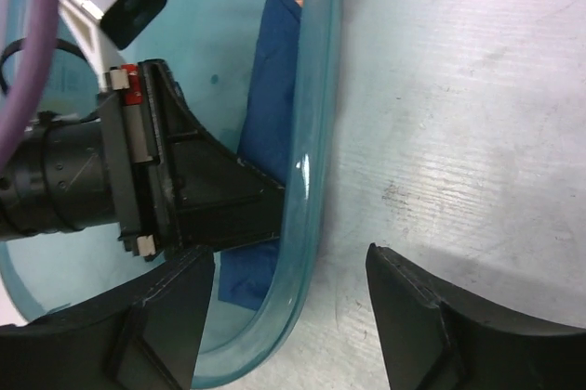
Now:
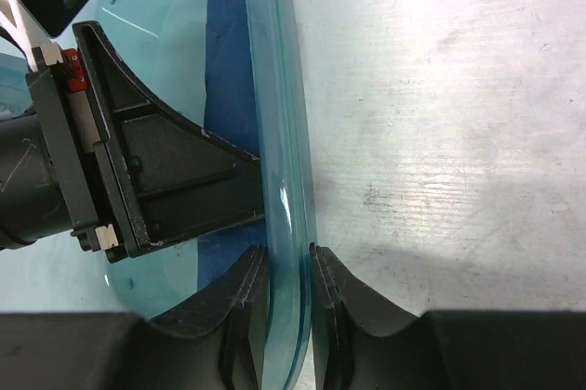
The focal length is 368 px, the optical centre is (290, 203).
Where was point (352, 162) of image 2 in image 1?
[378, 156]
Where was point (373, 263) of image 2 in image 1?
hidden
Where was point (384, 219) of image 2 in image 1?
[398, 215]
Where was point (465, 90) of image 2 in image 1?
[500, 108]
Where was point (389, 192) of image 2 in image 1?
[408, 191]
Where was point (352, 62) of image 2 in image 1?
[397, 60]
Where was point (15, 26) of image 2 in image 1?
moved
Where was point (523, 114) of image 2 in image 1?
[550, 142]
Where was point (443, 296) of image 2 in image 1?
hidden
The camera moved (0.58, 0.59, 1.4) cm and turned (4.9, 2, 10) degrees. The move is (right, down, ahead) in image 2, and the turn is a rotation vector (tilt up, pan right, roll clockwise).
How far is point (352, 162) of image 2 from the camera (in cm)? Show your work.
Match in image 1: (378, 156)
Lens distortion: small
Corrected for the turn = (378, 156) rotated by (-4.9, -2, -10) degrees = (357, 175)
Disparity in y = 175 − 162 = 13 px
Pixels from centre = 175 − 203 = -28 px
Depth = (focal length × move down − pixels from centre × move ahead) / disparity = (368 × 0.59 − (-28) × 1.4) / 13 = (217.12 − (-39.2)) / 13 = 256.32 / 13 = 19.7 cm
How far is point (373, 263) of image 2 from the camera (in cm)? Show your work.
Match in image 1: hidden, so can't triangulate
Depth ≈ 19.7 cm
